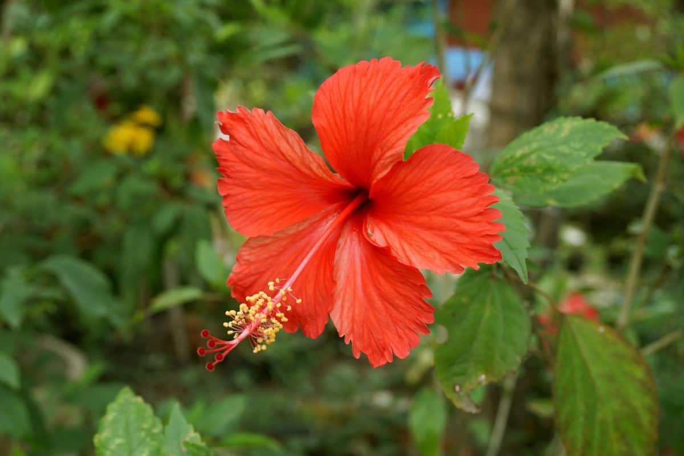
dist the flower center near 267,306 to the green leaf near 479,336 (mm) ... 83
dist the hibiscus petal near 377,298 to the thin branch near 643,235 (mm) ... 191
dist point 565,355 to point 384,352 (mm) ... 94
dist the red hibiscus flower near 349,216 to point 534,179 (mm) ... 71
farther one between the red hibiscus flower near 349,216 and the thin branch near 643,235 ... thin branch
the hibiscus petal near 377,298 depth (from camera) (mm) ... 330
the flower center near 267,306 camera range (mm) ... 332
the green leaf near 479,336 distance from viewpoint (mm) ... 357
